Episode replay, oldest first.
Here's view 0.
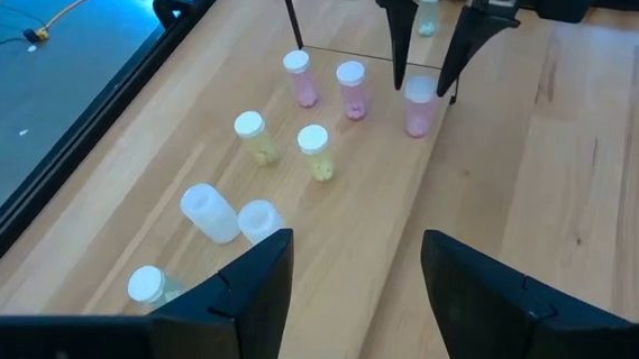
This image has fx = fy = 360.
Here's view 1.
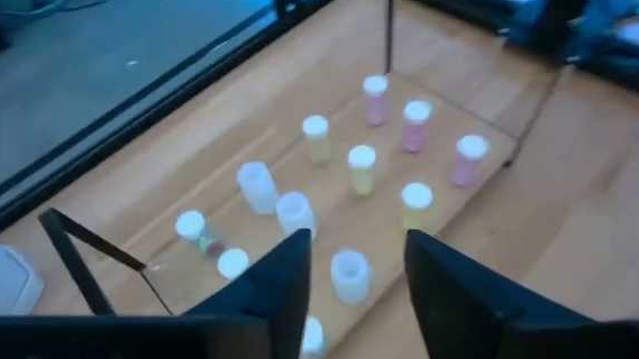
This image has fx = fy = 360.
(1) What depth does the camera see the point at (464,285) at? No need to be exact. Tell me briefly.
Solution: I'd estimate 0.07 m.
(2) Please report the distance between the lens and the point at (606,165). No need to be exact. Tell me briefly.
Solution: 0.44 m from the camera.
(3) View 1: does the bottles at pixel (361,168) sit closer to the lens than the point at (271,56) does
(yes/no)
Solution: Yes
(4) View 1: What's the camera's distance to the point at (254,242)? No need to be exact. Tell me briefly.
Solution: About 0.39 m.
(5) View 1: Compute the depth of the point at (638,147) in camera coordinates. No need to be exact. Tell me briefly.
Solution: The depth is 0.45 m.
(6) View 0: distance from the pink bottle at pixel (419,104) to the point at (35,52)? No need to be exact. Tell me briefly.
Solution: Around 2.62 m, point to point.
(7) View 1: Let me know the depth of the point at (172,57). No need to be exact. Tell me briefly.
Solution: The camera is 2.03 m from the point at (172,57).
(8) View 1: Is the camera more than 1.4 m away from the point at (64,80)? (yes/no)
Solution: Yes
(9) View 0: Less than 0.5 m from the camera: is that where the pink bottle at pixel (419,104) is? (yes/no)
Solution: Yes
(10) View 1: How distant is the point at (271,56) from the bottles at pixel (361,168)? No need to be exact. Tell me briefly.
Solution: The distance is about 0.36 m.
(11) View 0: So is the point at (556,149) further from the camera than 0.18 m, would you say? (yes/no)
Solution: Yes
